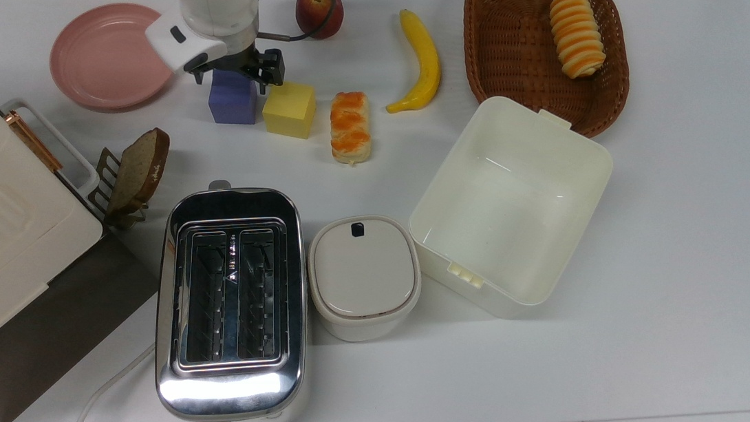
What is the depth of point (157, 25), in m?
0.70
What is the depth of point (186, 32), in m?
0.69
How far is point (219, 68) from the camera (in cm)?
77.8
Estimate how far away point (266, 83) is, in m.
0.86
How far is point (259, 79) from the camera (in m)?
0.86
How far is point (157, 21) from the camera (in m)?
0.70
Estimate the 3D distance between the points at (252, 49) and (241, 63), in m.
0.02
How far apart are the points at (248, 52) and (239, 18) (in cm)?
9.6
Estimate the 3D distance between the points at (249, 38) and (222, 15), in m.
0.08
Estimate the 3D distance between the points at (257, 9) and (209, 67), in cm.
15.9
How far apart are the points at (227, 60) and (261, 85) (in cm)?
12.2
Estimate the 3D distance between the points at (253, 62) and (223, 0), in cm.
19.3
